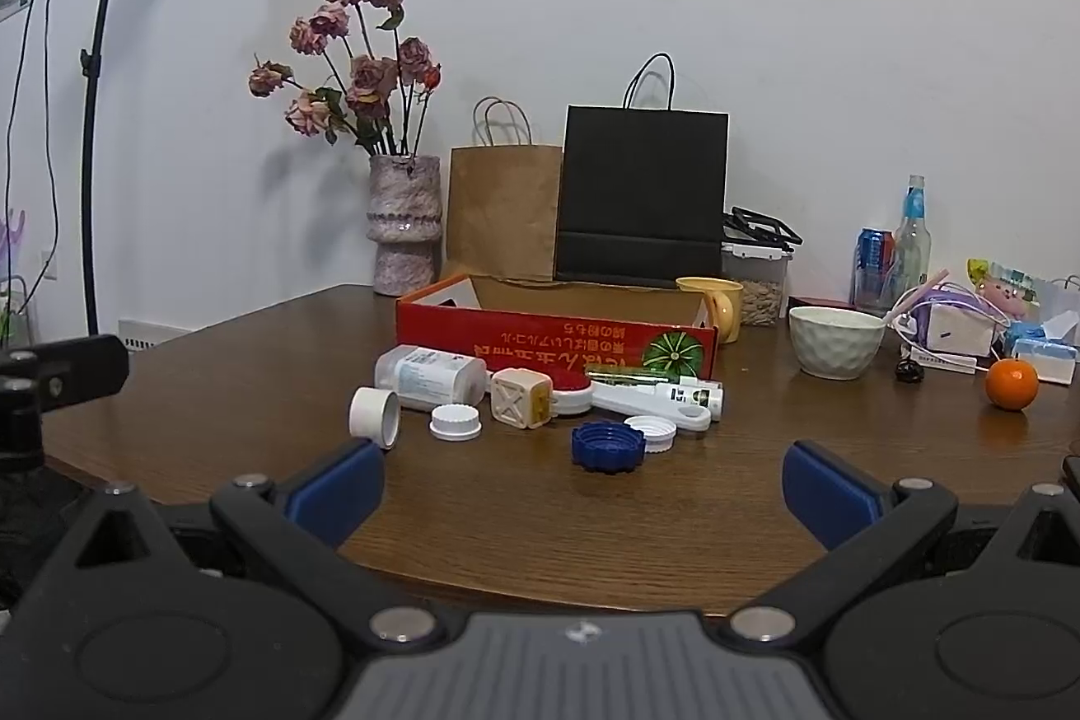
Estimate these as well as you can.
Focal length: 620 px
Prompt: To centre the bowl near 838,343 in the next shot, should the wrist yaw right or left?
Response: right

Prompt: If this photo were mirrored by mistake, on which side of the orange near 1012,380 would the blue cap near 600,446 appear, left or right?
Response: right

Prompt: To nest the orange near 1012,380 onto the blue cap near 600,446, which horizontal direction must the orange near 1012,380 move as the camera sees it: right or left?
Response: left

